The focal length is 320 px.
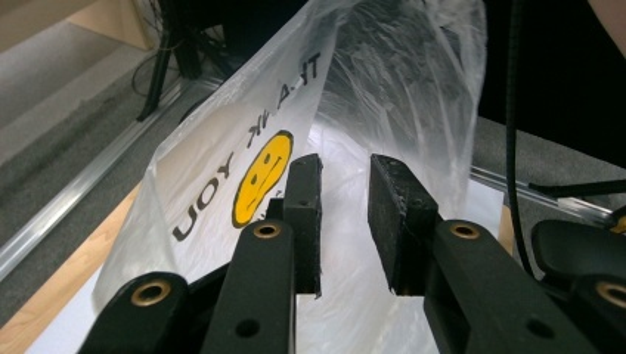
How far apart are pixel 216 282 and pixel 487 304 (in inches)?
2.03

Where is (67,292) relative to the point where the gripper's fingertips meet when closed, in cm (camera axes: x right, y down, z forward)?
(-34.1, 15.1, 31.6)

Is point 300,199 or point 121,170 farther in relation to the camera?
point 121,170

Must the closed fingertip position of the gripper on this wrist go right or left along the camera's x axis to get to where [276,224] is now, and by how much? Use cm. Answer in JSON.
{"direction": "left", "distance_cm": 1.9}

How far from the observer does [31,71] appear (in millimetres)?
1617

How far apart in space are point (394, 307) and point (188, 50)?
153.1 centimetres

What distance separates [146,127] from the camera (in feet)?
4.748

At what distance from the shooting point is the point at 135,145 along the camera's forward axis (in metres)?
1.395

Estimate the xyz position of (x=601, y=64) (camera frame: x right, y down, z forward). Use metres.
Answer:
(0.966, -0.373, 1.057)

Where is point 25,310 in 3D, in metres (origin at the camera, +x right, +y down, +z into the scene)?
(-0.372, 0.175, 0.414)

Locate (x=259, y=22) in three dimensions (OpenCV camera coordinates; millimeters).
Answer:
(-215, -632, 1311)

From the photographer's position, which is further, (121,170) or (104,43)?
(104,43)

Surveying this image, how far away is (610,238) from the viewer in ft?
1.546

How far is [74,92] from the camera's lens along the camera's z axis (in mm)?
1558

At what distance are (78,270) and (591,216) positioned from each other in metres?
1.755

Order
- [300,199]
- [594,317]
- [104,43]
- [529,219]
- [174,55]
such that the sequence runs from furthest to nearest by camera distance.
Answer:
[104,43], [174,55], [529,219], [300,199], [594,317]

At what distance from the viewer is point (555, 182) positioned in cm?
143.3

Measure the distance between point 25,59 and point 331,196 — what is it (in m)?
2.017

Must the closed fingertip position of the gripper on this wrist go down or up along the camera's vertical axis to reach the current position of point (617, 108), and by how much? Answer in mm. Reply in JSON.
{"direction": "up", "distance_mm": 250}

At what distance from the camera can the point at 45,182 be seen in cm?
126.3

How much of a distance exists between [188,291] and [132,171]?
145.0 centimetres

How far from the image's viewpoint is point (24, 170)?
128.9 centimetres

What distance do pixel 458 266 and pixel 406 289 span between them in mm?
22

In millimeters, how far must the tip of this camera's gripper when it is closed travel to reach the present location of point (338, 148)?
467

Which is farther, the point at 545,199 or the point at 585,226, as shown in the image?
the point at 545,199

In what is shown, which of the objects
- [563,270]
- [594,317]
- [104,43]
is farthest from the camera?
[104,43]

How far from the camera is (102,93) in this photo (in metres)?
1.561
